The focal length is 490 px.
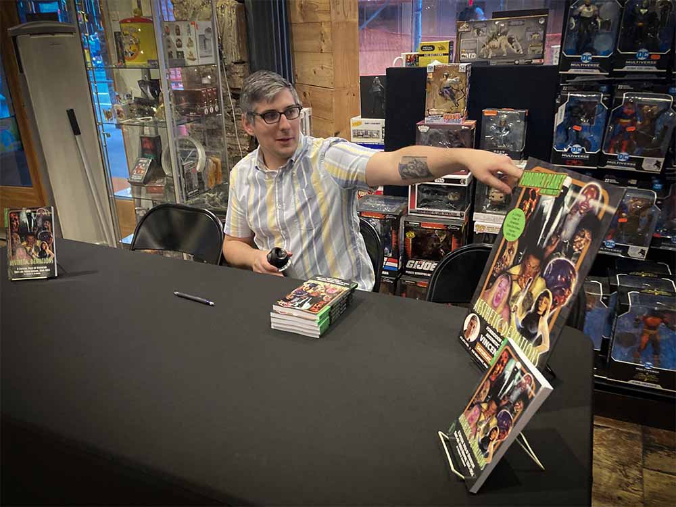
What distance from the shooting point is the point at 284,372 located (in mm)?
1066

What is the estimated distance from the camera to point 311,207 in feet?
6.02

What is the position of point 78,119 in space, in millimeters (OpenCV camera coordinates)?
(-2085, -1074, 3963)

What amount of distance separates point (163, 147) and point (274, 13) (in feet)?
4.39

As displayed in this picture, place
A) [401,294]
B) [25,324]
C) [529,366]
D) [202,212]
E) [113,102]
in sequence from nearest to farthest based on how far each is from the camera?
[529,366]
[25,324]
[202,212]
[401,294]
[113,102]

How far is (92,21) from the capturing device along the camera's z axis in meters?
3.47

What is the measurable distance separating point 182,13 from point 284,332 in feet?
9.87

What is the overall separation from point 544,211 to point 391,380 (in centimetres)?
45

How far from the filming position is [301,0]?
3.75m

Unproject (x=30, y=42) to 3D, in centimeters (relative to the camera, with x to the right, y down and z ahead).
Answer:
(-220, -151, 353)

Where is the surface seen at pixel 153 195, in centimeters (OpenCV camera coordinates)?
(-137, -43, 366)

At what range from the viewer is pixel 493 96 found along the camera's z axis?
8.61 ft

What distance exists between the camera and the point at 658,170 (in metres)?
2.10

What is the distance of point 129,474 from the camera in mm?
845

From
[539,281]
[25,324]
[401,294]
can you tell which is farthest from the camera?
[401,294]

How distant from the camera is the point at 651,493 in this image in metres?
1.91

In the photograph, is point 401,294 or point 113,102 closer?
point 401,294

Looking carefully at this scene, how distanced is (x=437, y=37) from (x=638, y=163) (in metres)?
3.91

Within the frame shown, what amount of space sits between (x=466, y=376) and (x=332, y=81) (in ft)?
10.6

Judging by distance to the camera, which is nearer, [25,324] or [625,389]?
[25,324]

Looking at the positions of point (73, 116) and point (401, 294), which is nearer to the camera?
point (401, 294)

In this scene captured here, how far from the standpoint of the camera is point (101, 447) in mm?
880

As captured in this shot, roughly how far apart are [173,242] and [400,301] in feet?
4.00
